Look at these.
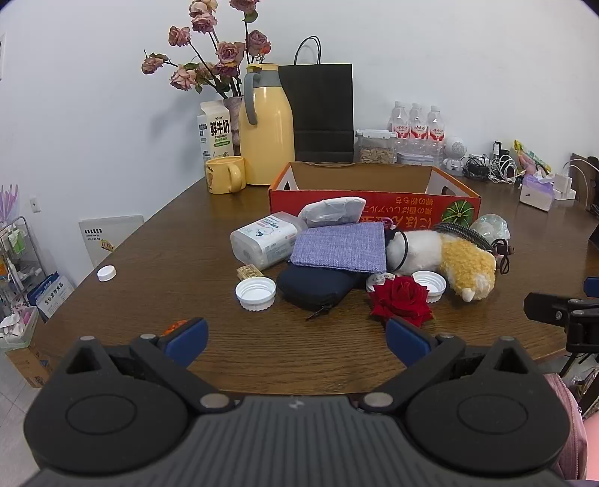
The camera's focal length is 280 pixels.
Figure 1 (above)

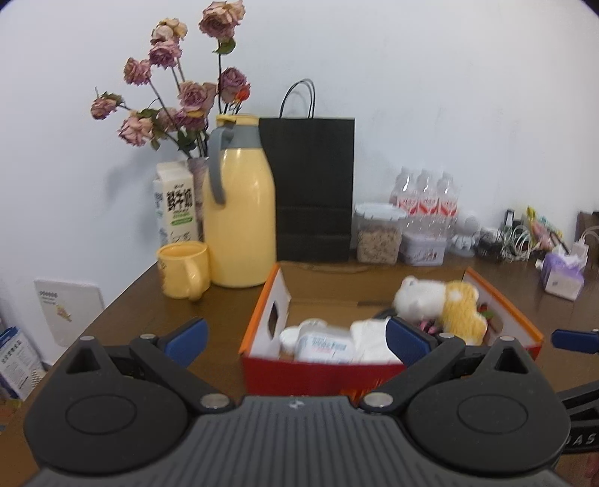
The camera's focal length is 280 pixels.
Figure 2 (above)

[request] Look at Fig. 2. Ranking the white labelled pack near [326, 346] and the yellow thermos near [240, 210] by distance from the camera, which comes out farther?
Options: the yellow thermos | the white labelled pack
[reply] the yellow thermos
